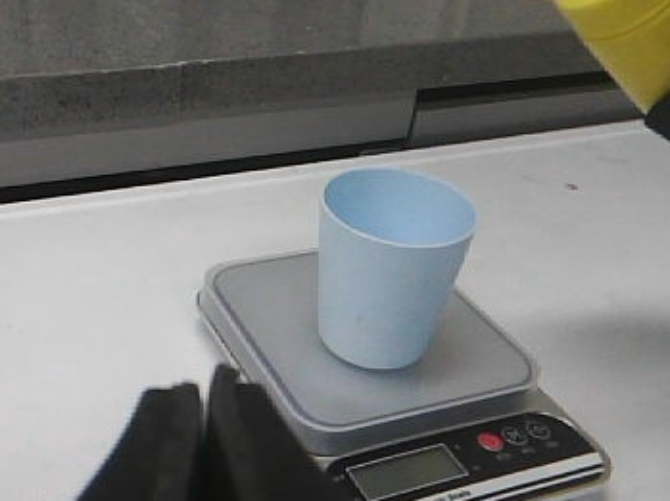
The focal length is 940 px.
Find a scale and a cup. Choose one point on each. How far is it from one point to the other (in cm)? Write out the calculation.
Scale: pixel (457, 455), depth ≈ 44.9 cm
Cup: pixel (394, 225), depth ≈ 49.3 cm
Offset in the image plane ≈ 11.2 cm
Depth offset = 49.3 - 44.9 = 4.4 cm
Total distance = sqrt(offset in the image plane^2 + depth offset^2) = sqrt(11.2^2 + 4.4^2) = 12.0 cm
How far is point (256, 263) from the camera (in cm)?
55.3
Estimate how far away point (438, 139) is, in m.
0.798
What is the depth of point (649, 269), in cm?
64.4
